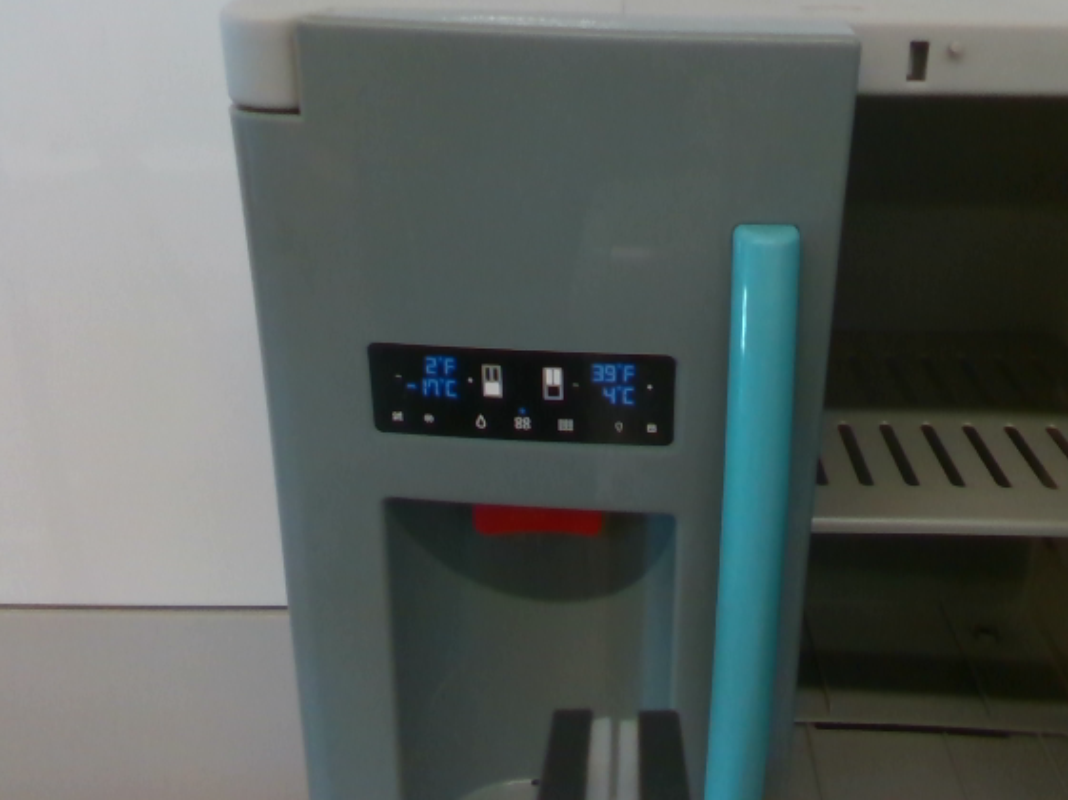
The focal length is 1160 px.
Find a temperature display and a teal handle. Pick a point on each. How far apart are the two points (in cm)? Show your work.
Temperature display: pixel (520, 393), depth ≈ 33.3 cm
Teal handle: pixel (762, 496), depth ≈ 32.3 cm
Difference across the image ≈ 7.4 cm
Depth difference = 33.3 - 32.3 = 1.0 cm
Distance = sqrt(difference across the image^2 + depth difference^2) = sqrt(7.4^2 + 1.0^2) = 7.5 cm
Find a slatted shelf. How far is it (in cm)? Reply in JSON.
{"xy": [981, 467], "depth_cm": 45.0}
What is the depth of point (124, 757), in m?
0.560
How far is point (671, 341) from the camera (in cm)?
32.3
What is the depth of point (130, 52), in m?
0.529
